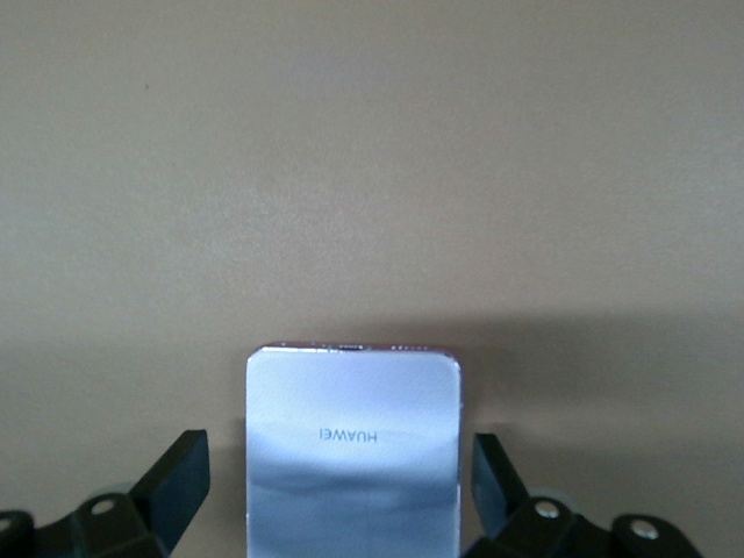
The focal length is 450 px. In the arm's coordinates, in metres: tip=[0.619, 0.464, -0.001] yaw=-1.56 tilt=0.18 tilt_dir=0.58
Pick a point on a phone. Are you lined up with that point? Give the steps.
Phone: at (352, 453)
Going straight down, the gripper lands at: (345, 444)
Error right in the image ≈ 0.005 m
Error up in the image ≈ 0.003 m
Image right, in the arm's axes = (cos(yaw), sin(yaw)) = (cos(-1.56), sin(-1.56)) = (0.011, -1.000)
Image up, in the arm's axes = (-sin(yaw), cos(yaw)) = (1.000, 0.011)
Move = error right * image right + error up * image up = 0.005 * (0.011, -1.000) + 0.003 * (1.000, 0.011) = (0.003, -0.005) m
Target = tip + move = (0.619, 0.464) + (0.003, -0.005) = (0.622, 0.459) m
Length of the move = sqrt(0.003^2 + (-0.005)^2) = 0.006 m
Lined up (within 0.02 m)? 0.006 < 0.02, so yes
